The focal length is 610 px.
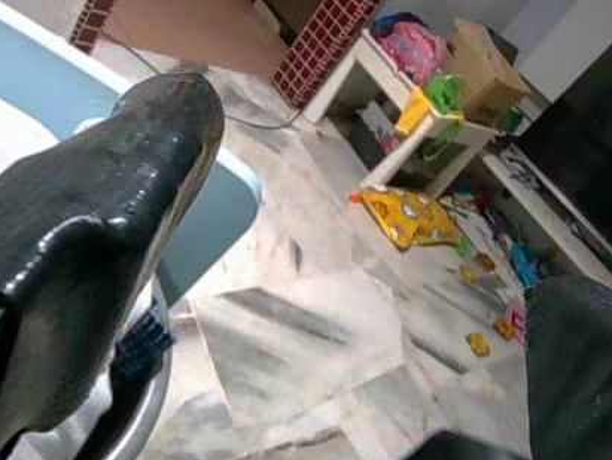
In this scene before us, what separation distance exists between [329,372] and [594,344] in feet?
3.873

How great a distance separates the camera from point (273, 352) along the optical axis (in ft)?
3.878

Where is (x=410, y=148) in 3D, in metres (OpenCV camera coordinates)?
(0.299, -0.237, 1.736)

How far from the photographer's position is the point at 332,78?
6.161 feet

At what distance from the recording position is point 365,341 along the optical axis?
4.470ft

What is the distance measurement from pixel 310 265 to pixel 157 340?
1.077 metres

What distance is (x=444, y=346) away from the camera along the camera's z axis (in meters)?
1.526

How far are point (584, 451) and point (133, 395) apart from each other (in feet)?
1.001

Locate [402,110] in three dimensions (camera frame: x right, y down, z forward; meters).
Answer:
(0.279, -0.345, 1.738)

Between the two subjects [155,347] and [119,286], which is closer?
[119,286]

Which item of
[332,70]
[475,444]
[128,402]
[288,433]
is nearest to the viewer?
[475,444]

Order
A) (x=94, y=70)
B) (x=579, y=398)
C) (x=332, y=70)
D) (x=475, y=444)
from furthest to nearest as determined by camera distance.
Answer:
(x=332, y=70)
(x=94, y=70)
(x=579, y=398)
(x=475, y=444)

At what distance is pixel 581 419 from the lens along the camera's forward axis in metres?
0.077

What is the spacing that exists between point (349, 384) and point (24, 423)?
1206 millimetres

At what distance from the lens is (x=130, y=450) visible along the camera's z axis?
0.325 metres

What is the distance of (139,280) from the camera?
0.074m

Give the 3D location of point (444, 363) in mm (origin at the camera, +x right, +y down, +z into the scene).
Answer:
(335, 325, 1472)

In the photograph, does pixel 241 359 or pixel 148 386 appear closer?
pixel 148 386

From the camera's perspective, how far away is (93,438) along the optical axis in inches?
12.47

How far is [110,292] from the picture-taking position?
63 millimetres

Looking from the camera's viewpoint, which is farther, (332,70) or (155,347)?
(332,70)

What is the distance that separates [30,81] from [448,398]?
1189 mm
